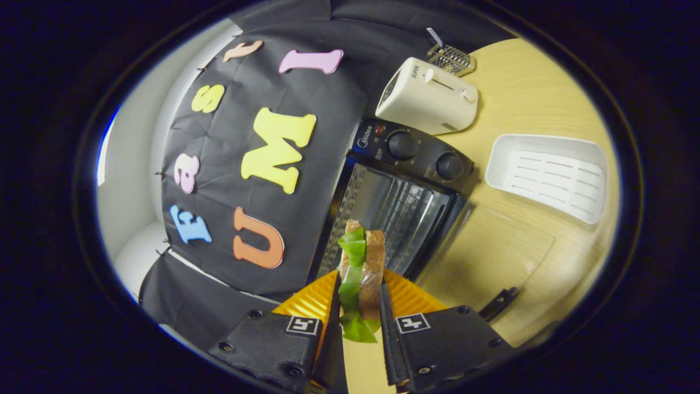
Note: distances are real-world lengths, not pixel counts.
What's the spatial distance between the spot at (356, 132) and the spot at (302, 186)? 547 mm.
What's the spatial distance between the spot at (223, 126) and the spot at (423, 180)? 901 mm.
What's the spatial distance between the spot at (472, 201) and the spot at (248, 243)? 914 mm.
